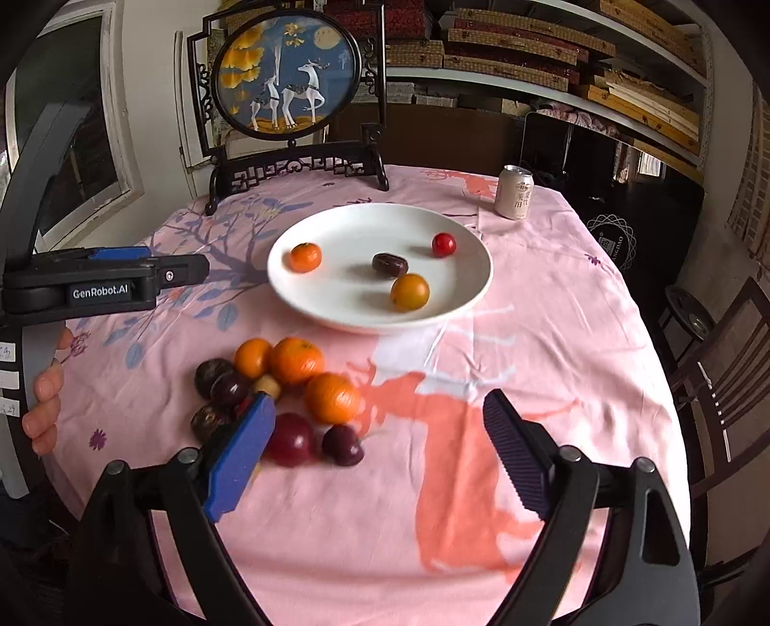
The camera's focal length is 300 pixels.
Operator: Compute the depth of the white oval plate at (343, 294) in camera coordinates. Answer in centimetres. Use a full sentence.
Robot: The white oval plate at (343, 294) appears at a camera distance of 31.5 centimetres.
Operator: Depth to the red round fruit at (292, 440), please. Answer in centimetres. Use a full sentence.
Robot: The depth of the red round fruit at (292, 440) is 17.4 centimetres.
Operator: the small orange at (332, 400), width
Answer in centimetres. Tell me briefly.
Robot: The small orange at (332, 400) is roughly 3.9 centimetres across.
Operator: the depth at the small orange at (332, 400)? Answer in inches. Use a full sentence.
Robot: From where the picture was taken, the small orange at (332, 400) is about 7.6 inches away.
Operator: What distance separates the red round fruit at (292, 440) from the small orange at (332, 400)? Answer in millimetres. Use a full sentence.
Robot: Measured point to point, the red round fruit at (292, 440) and the small orange at (332, 400) are 39 millimetres apart.
